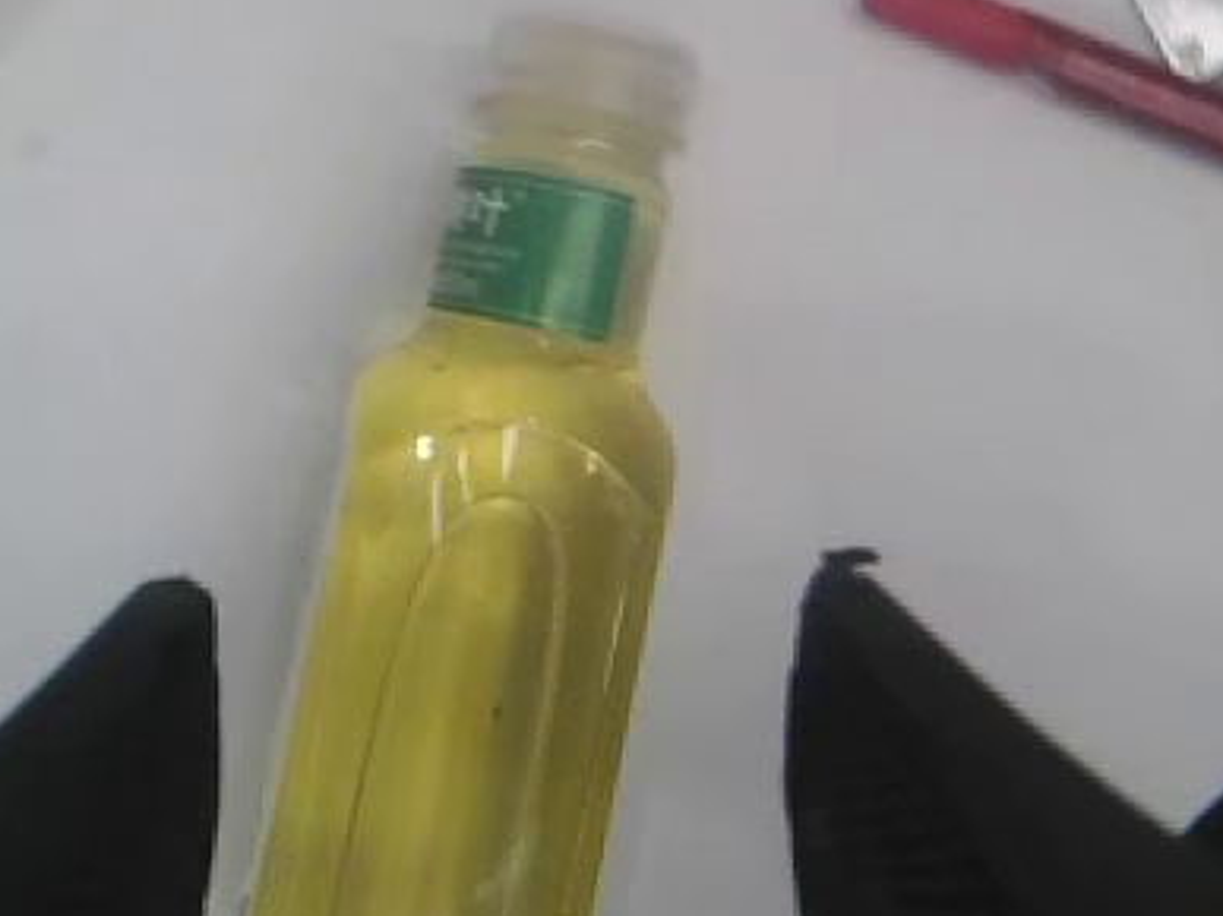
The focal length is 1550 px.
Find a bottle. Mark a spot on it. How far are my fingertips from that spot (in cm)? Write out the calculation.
Where the fingertips would meet: at (507, 686), depth ≈ 12.0 cm
Bottle: at (478, 674), depth ≈ 26.7 cm
Ahead = object depth - fingertip depth = 26.7 - 12.0 = 14.7 cm
Right of the fingertips ≈ -0.2 cm
Down from the fingertips ≈ 3.7 cm
Total distance = sqrt(ahead^2 + right^2 + down^2) = sqrt(14.7^2 + (-0.2)^2 + 3.7^2) = 15.2 cm
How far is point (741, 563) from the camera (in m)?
0.325
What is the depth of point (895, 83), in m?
0.330
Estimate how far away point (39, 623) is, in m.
0.317
